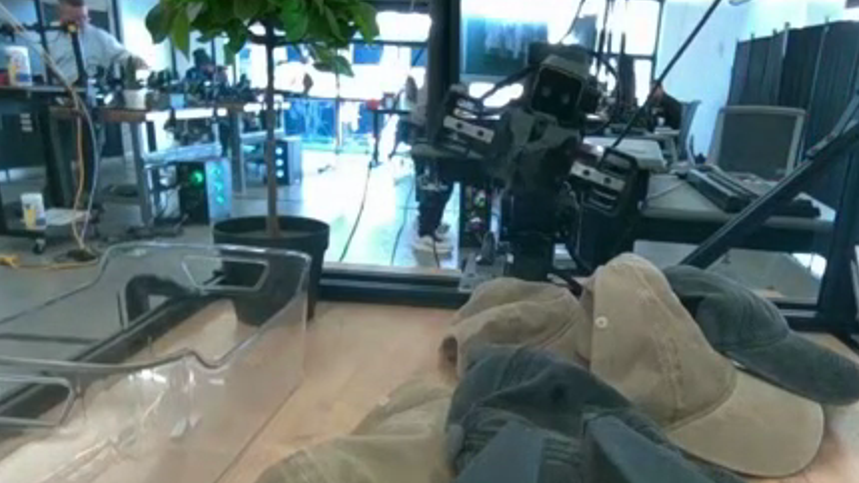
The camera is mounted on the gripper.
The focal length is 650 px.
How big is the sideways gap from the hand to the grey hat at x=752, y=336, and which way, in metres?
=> 0.191 m to the right, roughly.
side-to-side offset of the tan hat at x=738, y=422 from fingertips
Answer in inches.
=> It's 6.8 in to the right.
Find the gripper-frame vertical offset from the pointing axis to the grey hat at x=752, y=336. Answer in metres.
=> The gripper should go 0.132 m down.
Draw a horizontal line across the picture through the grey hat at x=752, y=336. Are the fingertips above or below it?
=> The fingertips appear below the grey hat at x=752, y=336 in the picture.
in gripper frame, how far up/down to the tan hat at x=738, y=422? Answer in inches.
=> It's 7.4 in down.
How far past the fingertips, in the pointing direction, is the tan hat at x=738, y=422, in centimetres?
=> 34.4 cm forward.
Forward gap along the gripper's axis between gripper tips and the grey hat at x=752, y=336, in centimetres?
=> 38.3 cm from the fingertips.
